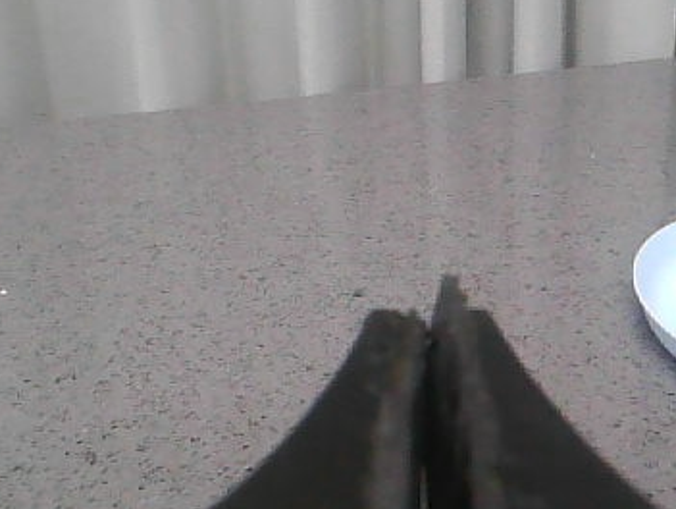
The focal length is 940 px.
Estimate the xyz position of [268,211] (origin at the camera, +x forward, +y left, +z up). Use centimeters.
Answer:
(60.2, 4.3, 2.8)

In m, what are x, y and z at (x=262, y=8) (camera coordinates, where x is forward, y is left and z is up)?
(0.789, 0.064, 0.206)

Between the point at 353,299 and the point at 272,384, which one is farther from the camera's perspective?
the point at 353,299

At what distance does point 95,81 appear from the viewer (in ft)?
2.599

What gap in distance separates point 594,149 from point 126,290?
1.099 feet

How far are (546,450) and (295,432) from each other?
0.023 metres

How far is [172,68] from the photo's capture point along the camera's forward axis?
30.82 inches

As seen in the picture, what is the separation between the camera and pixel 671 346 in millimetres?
415

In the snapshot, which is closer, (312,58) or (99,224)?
(99,224)

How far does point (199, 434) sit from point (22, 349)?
0.395 feet

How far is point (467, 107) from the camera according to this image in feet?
2.481

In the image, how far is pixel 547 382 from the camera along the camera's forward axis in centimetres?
42.0

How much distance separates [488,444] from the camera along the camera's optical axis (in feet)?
0.286

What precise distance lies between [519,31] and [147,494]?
577mm

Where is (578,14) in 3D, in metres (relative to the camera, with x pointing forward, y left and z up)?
(0.850, -0.224, 0.223)

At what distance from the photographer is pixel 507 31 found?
830 mm

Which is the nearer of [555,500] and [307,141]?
[555,500]

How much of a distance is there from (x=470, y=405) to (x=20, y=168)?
2.119ft

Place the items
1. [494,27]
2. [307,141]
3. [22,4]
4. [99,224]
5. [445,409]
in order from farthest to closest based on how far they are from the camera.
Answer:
[494,27] > [22,4] > [307,141] > [99,224] > [445,409]

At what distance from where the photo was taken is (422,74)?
82.7 centimetres

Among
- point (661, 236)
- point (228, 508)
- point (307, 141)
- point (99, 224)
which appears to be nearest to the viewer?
point (228, 508)

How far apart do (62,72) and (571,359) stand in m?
0.526

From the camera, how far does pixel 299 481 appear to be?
81 millimetres
